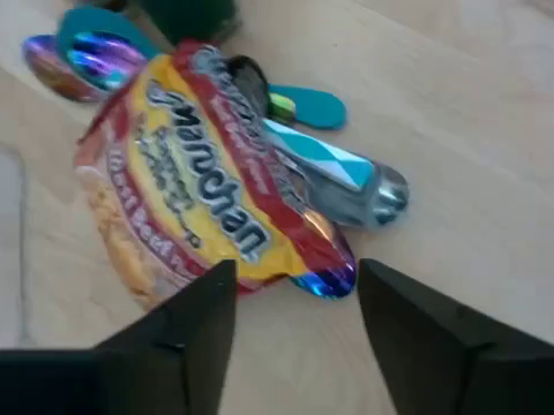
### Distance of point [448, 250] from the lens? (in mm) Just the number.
187

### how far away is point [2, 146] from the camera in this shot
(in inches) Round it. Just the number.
10

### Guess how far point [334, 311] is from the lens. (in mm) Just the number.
195

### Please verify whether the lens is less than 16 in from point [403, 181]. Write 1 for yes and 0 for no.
1

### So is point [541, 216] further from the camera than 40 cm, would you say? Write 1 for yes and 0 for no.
0

